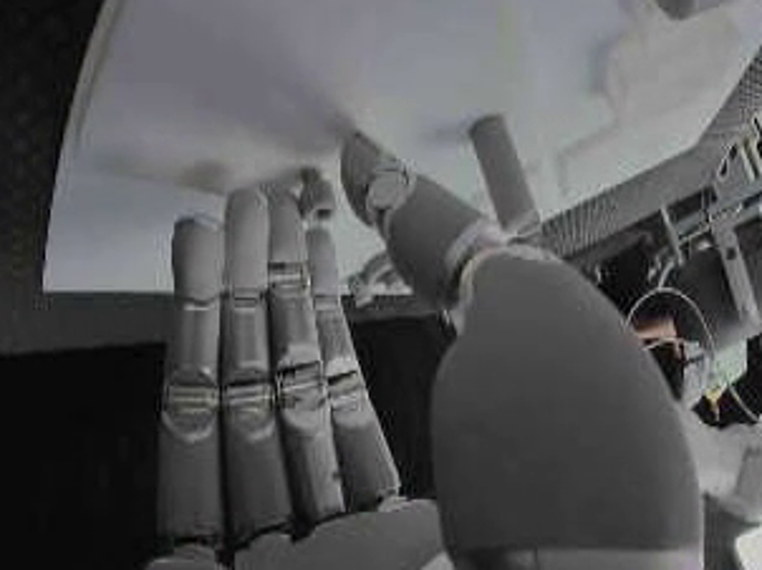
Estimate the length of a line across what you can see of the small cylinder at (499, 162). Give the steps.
True span ≈ 4.1 cm
Endpoints: (484, 117), (523, 232)
Span in pixels = √((523 - 484)² + (232 - 117)²) = 121 px
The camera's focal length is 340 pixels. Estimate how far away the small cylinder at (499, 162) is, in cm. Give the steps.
Depth = focal length × true span / span in pixels = 340 × 4.1 / 121 = 11.5 cm
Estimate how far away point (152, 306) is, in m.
0.197
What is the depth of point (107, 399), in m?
0.216
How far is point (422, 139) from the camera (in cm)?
13.2
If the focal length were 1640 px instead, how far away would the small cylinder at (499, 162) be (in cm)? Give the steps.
Depth = focal length × true span / span in pixels = 1640 × 4.1 / 121 = 55.6 cm
